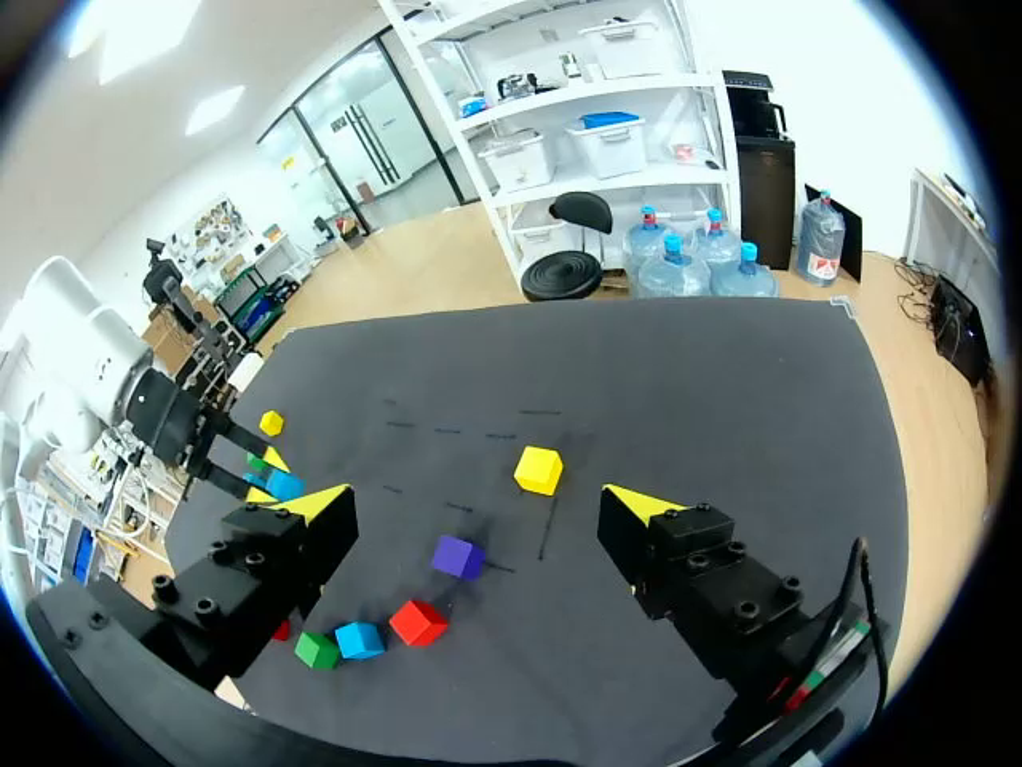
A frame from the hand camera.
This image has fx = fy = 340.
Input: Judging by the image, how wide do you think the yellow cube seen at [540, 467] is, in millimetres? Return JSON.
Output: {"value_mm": 36}
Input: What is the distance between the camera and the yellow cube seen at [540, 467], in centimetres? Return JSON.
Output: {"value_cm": 27.4}
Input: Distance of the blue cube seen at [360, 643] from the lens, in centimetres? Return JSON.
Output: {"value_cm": 20.4}
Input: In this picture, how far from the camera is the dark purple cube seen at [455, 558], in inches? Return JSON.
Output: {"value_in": 9.4}
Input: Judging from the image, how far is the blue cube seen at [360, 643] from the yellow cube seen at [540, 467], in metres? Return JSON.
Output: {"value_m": 0.228}
